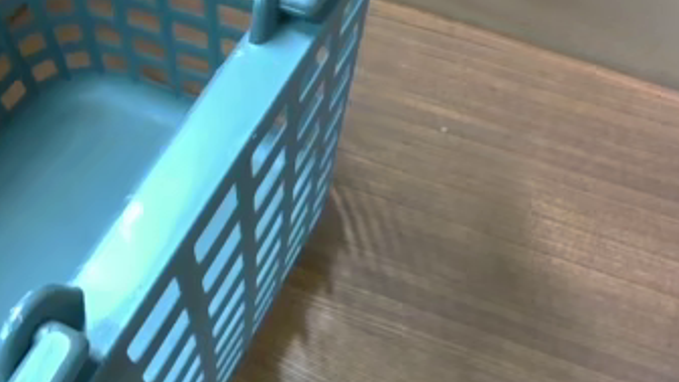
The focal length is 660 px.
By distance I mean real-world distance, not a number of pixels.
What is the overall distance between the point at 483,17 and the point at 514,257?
0.22 m

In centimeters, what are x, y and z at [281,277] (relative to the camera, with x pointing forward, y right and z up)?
(38.8, -3.5, -5.2)

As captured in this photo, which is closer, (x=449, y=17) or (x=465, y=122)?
(x=465, y=122)

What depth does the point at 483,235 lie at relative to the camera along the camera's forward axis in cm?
45.1

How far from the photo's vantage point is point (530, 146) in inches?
19.46

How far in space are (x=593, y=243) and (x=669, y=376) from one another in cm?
9.5

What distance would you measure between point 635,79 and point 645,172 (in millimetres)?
88

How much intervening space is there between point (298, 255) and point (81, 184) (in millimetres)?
156

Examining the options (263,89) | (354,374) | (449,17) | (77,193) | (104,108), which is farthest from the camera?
(449,17)

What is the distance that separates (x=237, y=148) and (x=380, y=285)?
0.28 meters

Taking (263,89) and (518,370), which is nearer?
(263,89)

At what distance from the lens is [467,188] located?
1.549 ft

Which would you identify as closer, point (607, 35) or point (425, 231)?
point (425, 231)

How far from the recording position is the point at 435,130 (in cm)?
50.1

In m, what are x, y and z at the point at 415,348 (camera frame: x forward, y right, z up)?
(0.403, 0.046, -0.097)

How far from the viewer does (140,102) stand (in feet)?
1.57

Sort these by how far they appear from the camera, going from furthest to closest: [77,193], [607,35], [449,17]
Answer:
[449,17] → [607,35] → [77,193]

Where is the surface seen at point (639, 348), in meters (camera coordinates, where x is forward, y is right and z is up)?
(0.408, 0.181, -0.096)

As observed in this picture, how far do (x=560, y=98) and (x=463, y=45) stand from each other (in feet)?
0.29

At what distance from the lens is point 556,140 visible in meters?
0.50

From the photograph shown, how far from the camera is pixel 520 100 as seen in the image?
51.9 centimetres

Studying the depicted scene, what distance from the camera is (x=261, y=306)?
354mm

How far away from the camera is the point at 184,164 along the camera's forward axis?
6.22 inches
